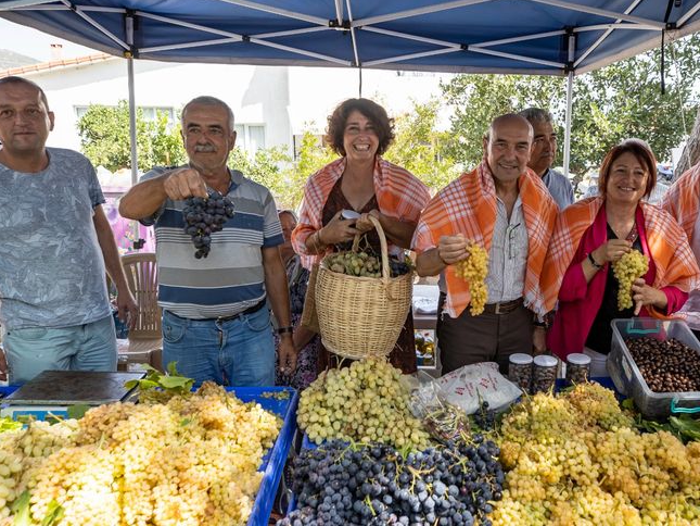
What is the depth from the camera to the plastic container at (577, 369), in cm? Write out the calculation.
Edge pixels: (578, 353), (578, 384)
Actual span across the view ≈ 13.8 cm
Apparent span = 384 − 353 = 31 px
Focal length ≈ 500 px
Distance = focal length × actual span / apparent span = 500 × 13.8 / 31 = 222.6 cm
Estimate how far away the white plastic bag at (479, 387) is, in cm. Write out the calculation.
Edge pixels: (440, 396), (515, 384)
Actual span across the view ≈ 31.0 cm
Apparent span = √((515 − 440)² + (396 − 384)²) = 76 px
Distance = focal length × actual span / apparent span = 500 × 31.0 / 76 = 203.9 cm
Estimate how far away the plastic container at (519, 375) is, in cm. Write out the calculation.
Edge pixels: (524, 353), (522, 390)
Actual span across the view ≈ 16.0 cm
Apparent span = √((524 − 522)² + (390 − 353)²) = 37 px
Distance = focal length × actual span / apparent span = 500 × 16.0 / 37 = 216.2 cm
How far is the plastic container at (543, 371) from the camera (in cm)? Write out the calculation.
Edge pixels: (545, 354), (545, 392)
Actual span across the view ≈ 16.0 cm
Apparent span = 392 − 354 = 38 px
Distance = focal length × actual span / apparent span = 500 × 16.0 / 38 = 210.5 cm
